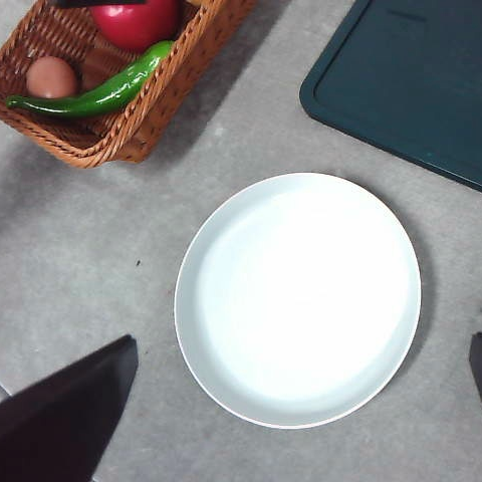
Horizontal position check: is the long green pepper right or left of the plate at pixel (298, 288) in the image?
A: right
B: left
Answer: B: left
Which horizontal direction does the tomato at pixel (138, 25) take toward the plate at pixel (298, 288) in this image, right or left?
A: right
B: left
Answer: A: right
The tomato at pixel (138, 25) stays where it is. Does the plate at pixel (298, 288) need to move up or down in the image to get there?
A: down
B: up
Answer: B: up
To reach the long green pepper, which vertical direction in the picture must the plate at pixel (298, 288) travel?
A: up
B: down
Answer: A: up
